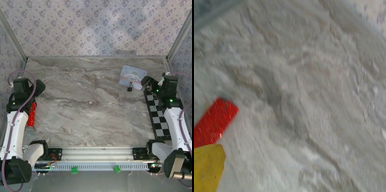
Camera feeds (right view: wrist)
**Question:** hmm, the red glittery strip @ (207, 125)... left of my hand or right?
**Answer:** Should be left.

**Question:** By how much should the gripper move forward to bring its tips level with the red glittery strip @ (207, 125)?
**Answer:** The red glittery strip @ (207, 125) is 11.7 centimeters ahead.

